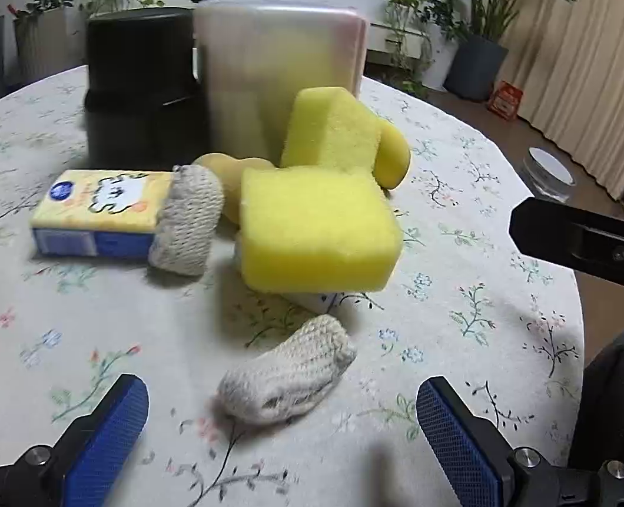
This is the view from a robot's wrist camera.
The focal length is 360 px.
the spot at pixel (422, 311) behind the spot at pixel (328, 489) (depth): 76 millimetres
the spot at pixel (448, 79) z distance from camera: 2389 millimetres
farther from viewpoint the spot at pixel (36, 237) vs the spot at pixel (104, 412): The spot at pixel (36, 237)
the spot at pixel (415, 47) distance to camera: 2075 millimetres
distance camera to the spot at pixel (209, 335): 151 millimetres
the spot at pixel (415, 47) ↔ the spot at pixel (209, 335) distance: 2500 millimetres
